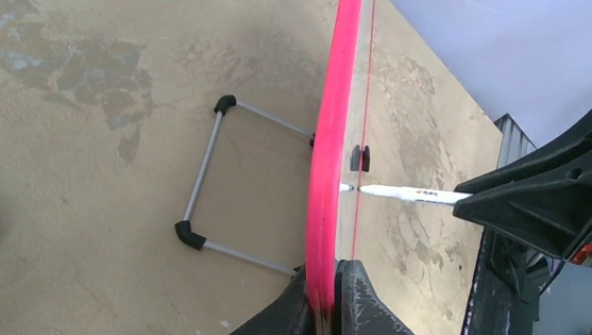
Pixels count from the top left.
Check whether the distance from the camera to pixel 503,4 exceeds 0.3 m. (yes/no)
Yes.
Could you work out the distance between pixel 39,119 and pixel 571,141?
0.355 m.
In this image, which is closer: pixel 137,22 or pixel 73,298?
Pixel 73,298.
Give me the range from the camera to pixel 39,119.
0.336 m.
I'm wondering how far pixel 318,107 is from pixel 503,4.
0.442 m.
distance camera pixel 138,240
0.332 m.
